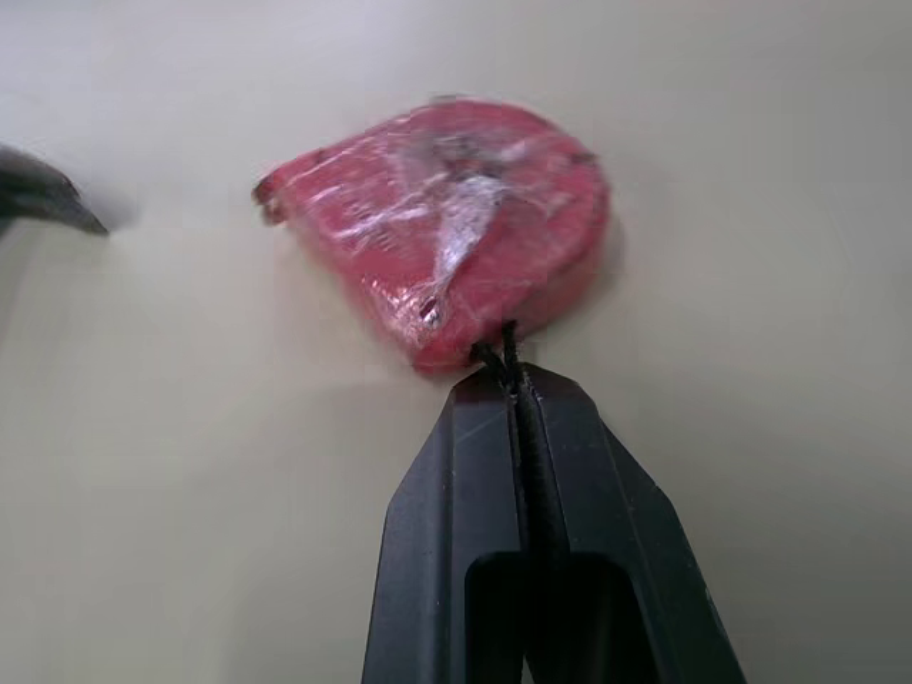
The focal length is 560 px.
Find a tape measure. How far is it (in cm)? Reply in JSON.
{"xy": [448, 220], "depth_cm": 10.1}
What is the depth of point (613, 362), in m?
0.095
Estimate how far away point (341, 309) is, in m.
0.104
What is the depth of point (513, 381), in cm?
9.1
